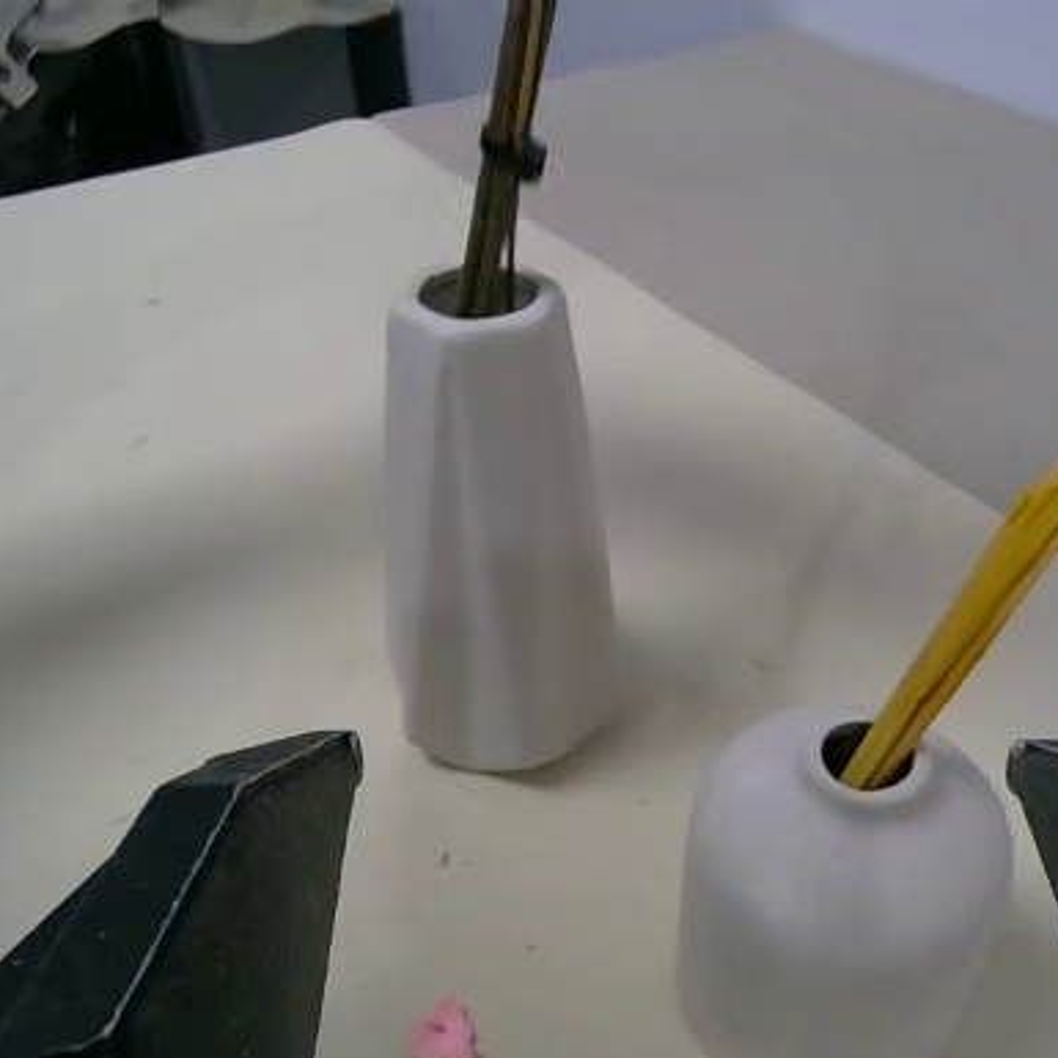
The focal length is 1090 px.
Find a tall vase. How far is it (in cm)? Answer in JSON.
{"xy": [504, 619], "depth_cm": 29.5}
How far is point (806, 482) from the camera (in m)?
0.45
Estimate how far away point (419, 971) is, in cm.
28.5
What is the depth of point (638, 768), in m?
0.34
